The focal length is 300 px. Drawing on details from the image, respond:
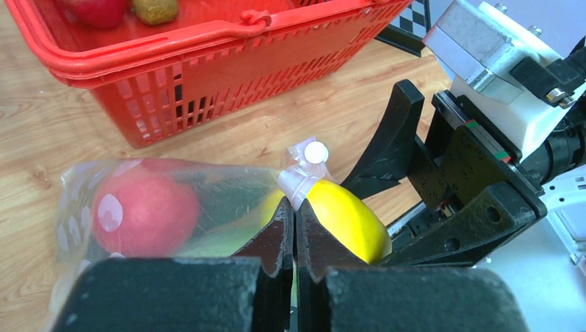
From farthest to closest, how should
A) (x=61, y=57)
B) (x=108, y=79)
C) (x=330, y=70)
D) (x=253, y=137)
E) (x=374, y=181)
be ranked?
1. (x=330, y=70)
2. (x=253, y=137)
3. (x=374, y=181)
4. (x=108, y=79)
5. (x=61, y=57)

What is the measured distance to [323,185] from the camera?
20.1cm

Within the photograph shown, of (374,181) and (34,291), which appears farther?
(34,291)

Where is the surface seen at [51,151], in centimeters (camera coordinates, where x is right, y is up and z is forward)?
(-30.6, 2.2, 36.6)

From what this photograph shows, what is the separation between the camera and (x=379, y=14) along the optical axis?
367mm

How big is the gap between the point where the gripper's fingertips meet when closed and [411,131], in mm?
104

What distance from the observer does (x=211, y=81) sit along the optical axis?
316 mm

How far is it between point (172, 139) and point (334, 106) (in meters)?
0.282

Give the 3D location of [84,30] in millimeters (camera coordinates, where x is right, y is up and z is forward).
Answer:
(-300, 194, 414)

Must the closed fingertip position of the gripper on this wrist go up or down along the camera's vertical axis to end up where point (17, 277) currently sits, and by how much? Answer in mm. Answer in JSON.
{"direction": "down", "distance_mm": 100}

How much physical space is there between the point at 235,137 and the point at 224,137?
0.051ft

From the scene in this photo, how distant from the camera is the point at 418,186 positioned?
0.238 m

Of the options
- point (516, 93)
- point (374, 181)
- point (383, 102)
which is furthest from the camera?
point (383, 102)

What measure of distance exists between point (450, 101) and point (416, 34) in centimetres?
54.8

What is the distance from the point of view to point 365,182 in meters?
0.234

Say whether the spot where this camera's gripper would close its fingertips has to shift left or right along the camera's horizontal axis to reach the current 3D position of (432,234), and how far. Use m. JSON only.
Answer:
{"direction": "right", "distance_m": 0.081}

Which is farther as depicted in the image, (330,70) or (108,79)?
(330,70)

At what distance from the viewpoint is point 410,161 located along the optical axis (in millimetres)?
236

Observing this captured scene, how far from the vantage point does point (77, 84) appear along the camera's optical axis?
0.625 ft

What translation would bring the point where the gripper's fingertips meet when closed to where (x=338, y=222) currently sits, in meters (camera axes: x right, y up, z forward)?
(0.027, -0.017, 0.041)

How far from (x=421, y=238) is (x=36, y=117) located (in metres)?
0.460

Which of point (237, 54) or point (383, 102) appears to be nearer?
point (237, 54)

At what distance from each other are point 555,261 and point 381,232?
0.664 m

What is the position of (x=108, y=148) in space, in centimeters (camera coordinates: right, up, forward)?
(-25.1, 2.7, 39.1)

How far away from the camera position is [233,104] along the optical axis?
43.4 centimetres

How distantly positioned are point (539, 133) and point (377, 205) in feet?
1.245

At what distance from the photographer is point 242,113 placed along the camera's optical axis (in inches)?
18.69
